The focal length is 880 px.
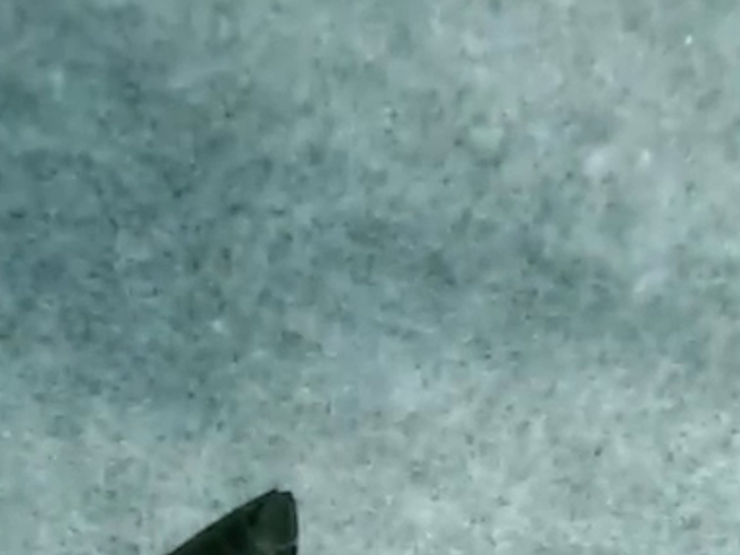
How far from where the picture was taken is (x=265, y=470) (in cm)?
14.1

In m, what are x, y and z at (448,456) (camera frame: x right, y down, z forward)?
(0.013, 0.029, 0.142)

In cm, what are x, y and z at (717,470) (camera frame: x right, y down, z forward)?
(5.8, 3.2, 14.4)

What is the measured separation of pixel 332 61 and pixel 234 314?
41 millimetres

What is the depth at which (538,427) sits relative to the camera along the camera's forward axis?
0.464ft

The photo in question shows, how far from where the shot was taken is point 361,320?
0.451 ft

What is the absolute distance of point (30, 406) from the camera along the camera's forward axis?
0.14 metres

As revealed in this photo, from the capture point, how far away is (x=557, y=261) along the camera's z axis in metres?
0.14

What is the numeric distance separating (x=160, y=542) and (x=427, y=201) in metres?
0.07

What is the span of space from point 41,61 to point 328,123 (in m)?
0.04

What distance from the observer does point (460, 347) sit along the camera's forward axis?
0.14 meters

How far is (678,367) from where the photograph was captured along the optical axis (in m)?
0.14

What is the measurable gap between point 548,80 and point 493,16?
1.2cm

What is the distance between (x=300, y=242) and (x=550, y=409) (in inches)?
1.91

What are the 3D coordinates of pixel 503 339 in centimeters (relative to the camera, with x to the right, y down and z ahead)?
(2.1, 1.0, 13.9)

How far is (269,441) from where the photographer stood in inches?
5.53

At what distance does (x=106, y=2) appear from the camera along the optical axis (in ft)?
0.42

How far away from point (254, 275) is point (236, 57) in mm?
32
